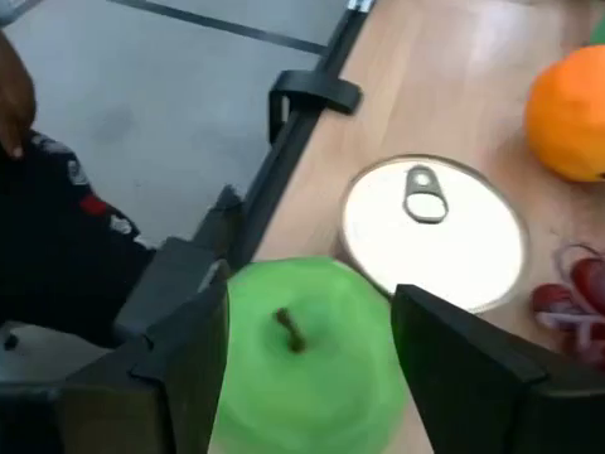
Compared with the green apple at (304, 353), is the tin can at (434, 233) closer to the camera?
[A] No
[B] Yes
[A]
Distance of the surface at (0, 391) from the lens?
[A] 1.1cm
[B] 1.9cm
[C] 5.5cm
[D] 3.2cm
[D]
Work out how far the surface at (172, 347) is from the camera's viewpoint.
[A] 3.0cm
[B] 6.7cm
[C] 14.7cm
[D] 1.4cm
[B]
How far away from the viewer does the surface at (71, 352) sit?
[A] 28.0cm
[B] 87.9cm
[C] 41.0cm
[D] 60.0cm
[B]
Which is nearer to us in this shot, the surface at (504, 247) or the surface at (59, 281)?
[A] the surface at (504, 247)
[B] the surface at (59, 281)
[A]
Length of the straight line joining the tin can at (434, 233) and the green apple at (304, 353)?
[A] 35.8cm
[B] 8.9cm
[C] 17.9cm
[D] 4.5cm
[B]
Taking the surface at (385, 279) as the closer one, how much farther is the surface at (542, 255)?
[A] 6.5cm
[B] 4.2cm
[A]
